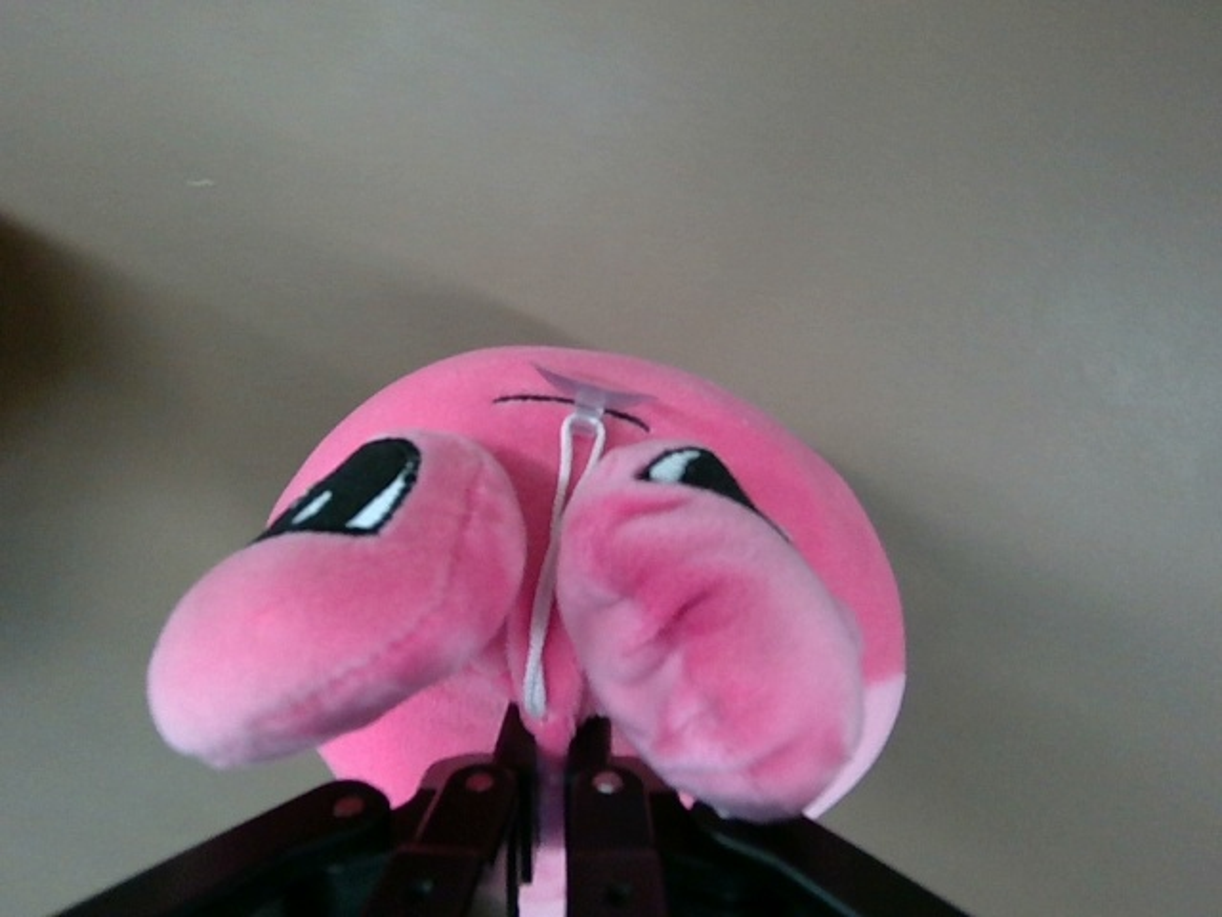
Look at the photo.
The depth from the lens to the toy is 11.7cm.
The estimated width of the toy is 7.7cm.
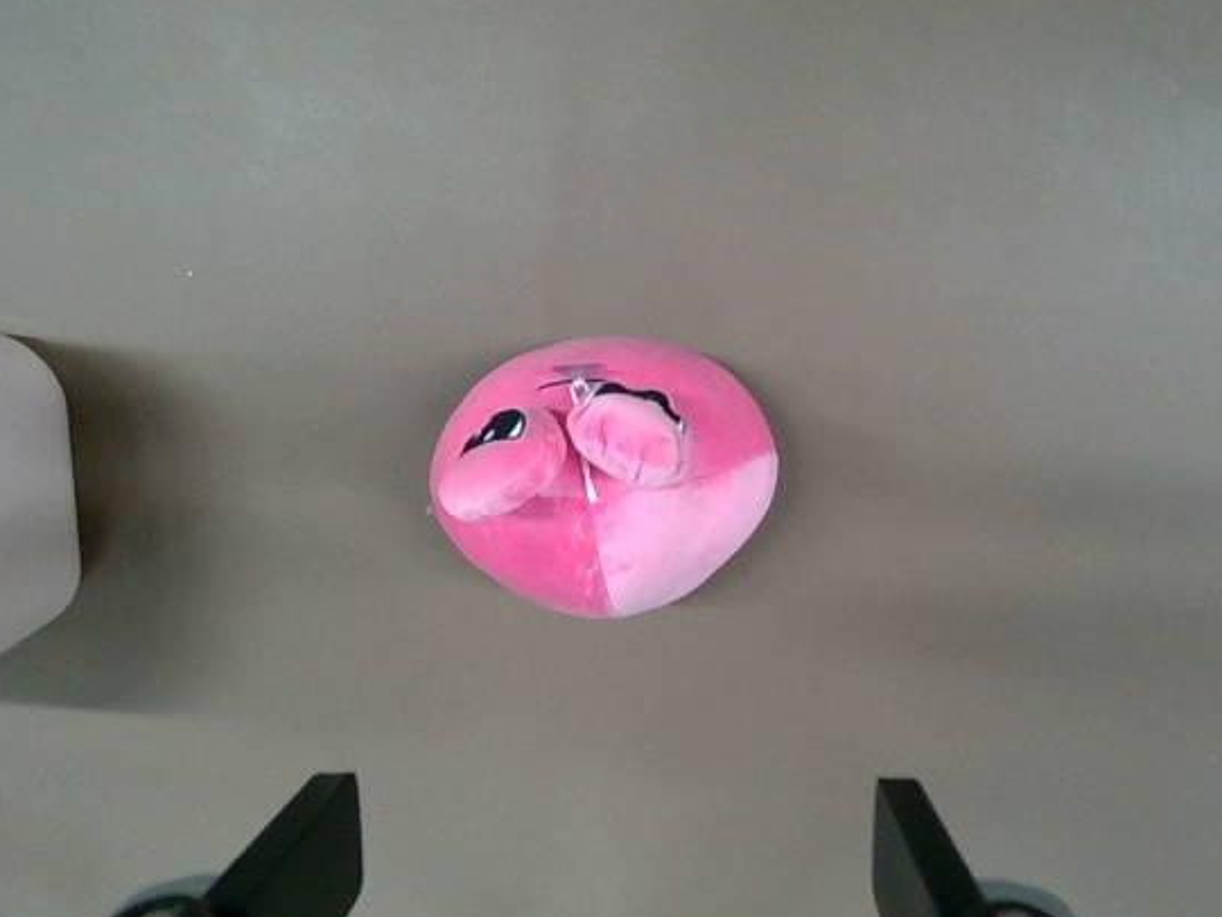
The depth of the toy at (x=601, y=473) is 40.2cm.
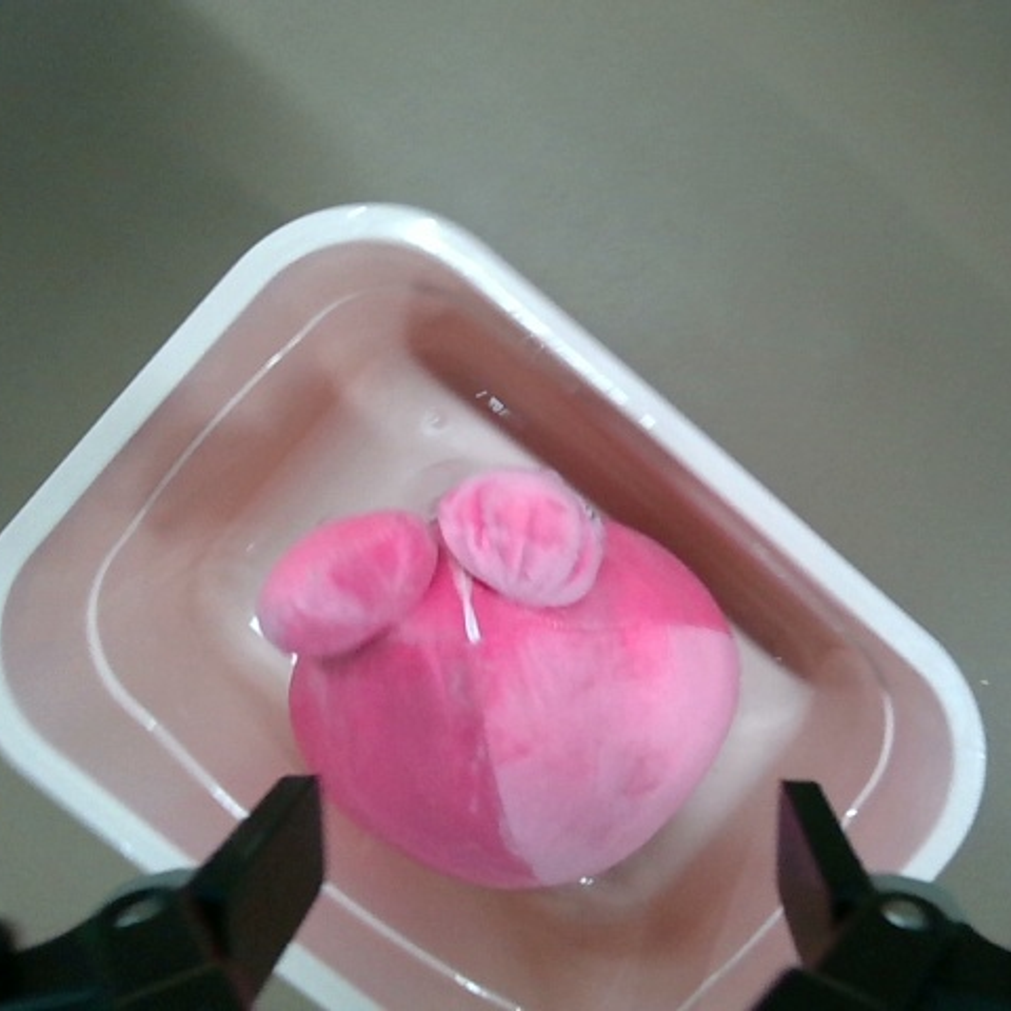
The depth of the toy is 30.8cm.
